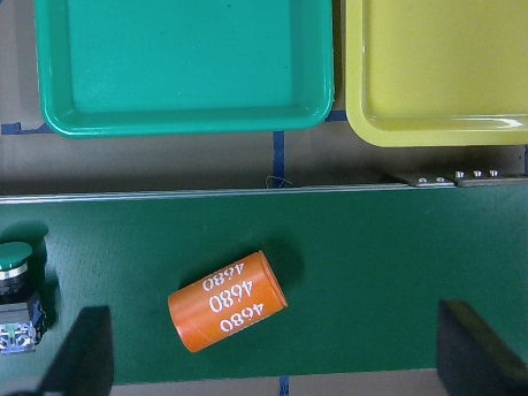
**Question:** left/right distance from the fingertips to the green button
Give it in millimeters. Roughly is fine.
**Answer:** 183 to the left

**Question:** If we only count the gripper's forward direction, how far is the green button from the fingertips, in millimeters? Roughly is fine.
**Answer:** 237

